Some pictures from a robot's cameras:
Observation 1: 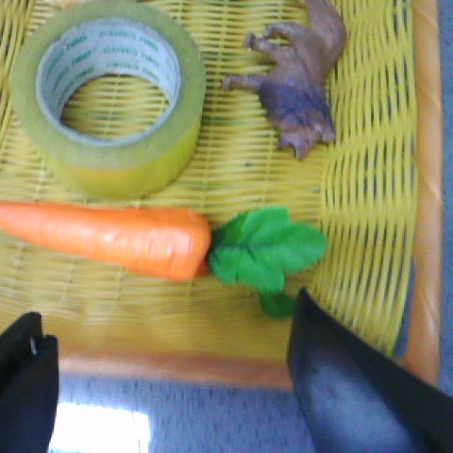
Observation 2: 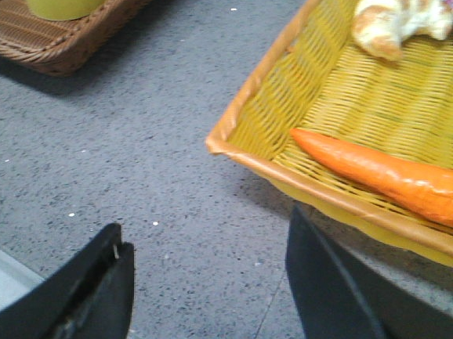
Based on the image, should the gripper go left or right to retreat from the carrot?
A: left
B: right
A: left
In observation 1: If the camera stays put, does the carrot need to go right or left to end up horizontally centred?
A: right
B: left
A: right
